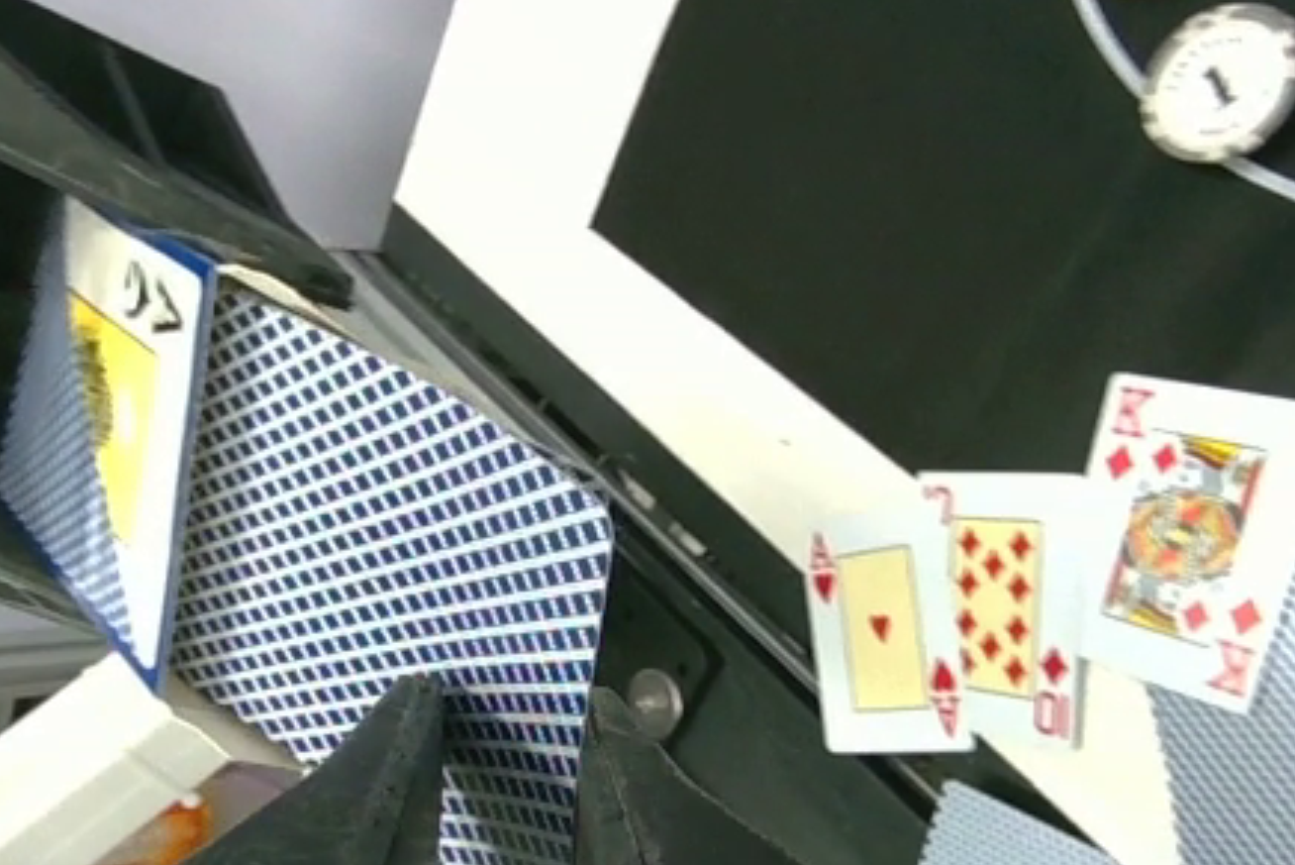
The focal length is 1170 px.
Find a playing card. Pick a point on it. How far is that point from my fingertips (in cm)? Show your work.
Where the fingertips would meet: at (505, 705), depth ≈ 14.9 cm
Playing card: at (1204, 474), depth ≈ 33.4 cm
Ahead = object depth - fingertip depth = 33.4 - 14.9 = 18.5 cm
Right of the fingertips ≈ 19.8 cm
Down from the fingertips ≈ -4.3 cm
Distance = √(ahead² + right² + down²) = √(18.5² + 19.8² + (-4.3)²) = 27.4 cm
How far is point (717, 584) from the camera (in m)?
0.493
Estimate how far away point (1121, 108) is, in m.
0.351
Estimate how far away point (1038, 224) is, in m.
0.374
